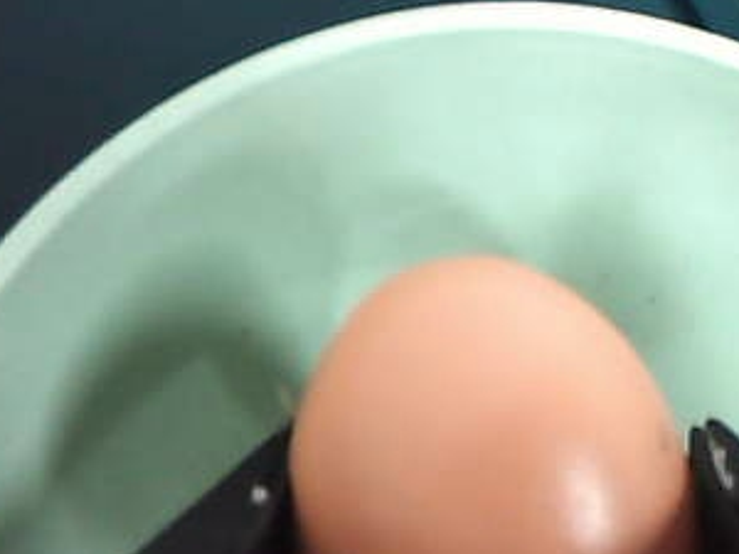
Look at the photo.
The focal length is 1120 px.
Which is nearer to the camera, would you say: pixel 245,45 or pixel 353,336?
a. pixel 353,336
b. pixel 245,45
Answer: a. pixel 353,336
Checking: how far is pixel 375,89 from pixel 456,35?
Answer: 0.012 m
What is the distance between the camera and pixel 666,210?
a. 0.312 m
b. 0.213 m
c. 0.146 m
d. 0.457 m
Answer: c. 0.146 m
